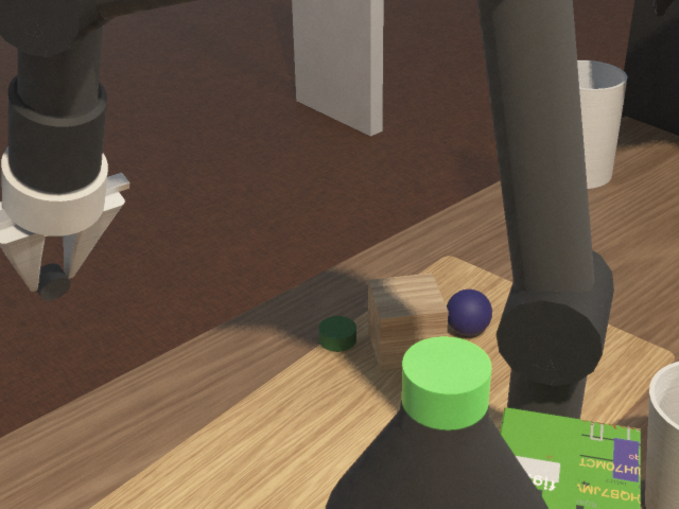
From the ball at [469, 312] to the block at [403, 316] it is 7.0 centimetres.
The cap at [52, 282] and the point at [158, 450] sit about 16.2 centimetres from each other.
Looking through the camera, the ball at [469, 312] is about 81.5 centimetres away.
Compared with the cap at [52, 282], the block at [403, 316] is farther from the lens by 12.4 centimetres.
